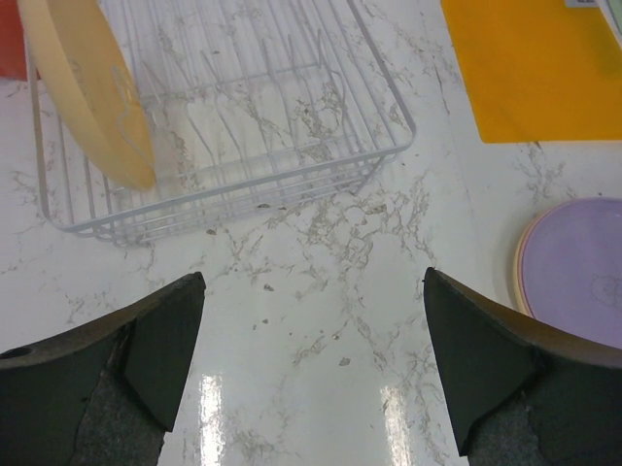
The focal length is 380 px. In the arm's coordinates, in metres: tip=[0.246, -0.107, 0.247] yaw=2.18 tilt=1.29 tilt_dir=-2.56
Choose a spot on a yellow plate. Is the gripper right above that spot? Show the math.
Yellow plate: pixel (63, 63)
Going straight down, the gripper lands at: (290, 352)
Error right in the image ≈ -0.153 m
Error up in the image ≈ 0.151 m
Image right, in the arm's axes = (cos(yaw), sin(yaw)) = (cos(2.18), sin(2.18)) = (-0.572, 0.820)
Image up, in the arm's axes = (-sin(yaw), cos(yaw)) = (-0.820, -0.572)
Move = error right × image right + error up × image up = -0.153 × (-0.572, 0.820) + 0.151 × (-0.820, -0.572) = (-0.036, -0.212) m
Goal = tip + move = (0.246, -0.107) + (-0.036, -0.212) = (0.210, -0.319) m
Distance to move = √((-0.036)² + (-0.212)²) = 0.215 m
Lined up (within 0.02 m)? 0.215 ≥ 0.02, so no
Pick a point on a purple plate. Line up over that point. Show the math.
Purple plate: pixel (570, 272)
Going straight down, the gripper lands at: (290, 352)
Error right in the image ≈ 0.305 m
Error up in the image ≈ 0.084 m
Image right, in the arm's axes = (cos(yaw), sin(yaw)) = (cos(2.18), sin(2.18)) = (-0.572, 0.820)
Image up, in the arm's axes = (-sin(yaw), cos(yaw)) = (-0.820, -0.572)
Move = error right × image right + error up × image up = 0.305 × (-0.572, 0.820) + 0.084 × (-0.820, -0.572) = (-0.243, 0.202) m
Goal = tip + move = (0.246, -0.107) + (-0.243, 0.202) = (0.003, 0.095) m
Distance to move = √((-0.243)² + 0.202²) = 0.316 m
Lined up already (within 0.02 m)? 0.316 ≥ 0.02, so no
